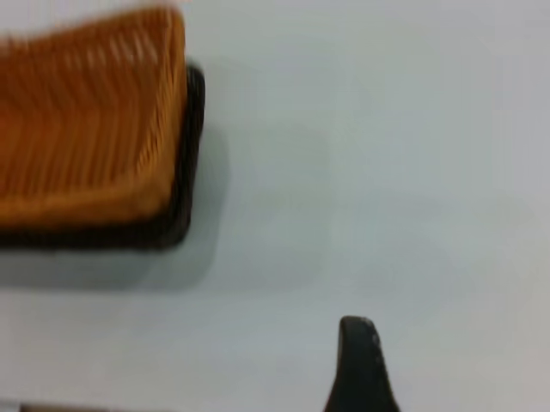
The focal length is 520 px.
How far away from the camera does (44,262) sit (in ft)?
1.780

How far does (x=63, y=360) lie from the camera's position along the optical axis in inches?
19.46

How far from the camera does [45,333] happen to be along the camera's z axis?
1.671 ft

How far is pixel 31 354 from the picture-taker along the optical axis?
1.642ft

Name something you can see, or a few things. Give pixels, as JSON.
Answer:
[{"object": "black basket", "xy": [185, 215]}, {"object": "brown basket", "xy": [87, 129]}]

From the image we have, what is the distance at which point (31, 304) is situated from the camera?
1.722 ft

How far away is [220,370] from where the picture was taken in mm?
474

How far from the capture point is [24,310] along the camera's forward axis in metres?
0.523
